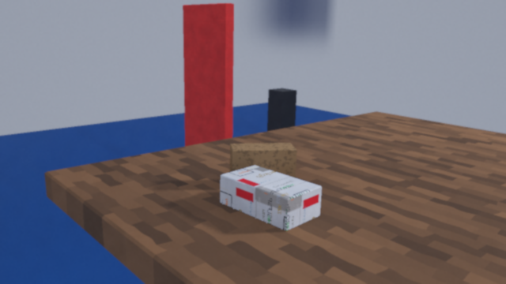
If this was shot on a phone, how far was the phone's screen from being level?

roughly 76°

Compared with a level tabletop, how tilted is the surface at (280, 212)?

roughly 90°

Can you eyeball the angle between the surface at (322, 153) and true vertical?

roughly 90°

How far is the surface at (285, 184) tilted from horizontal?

roughly 0°

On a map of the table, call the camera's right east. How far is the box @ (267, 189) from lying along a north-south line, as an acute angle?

roughly 46°

